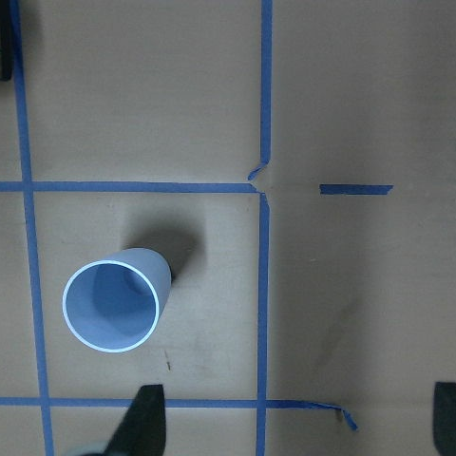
the cup lateral side:
left
TCP to the cup along tool axis (metres):
0.278
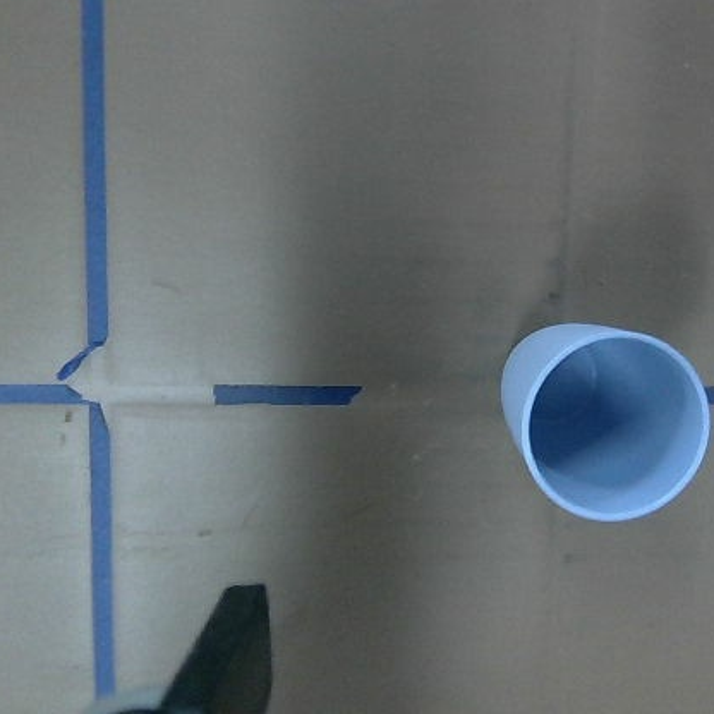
the cup seen at (605, 404) lateral side:
right
TCP to the cup seen at (605, 404) along tool axis (metres):
0.259
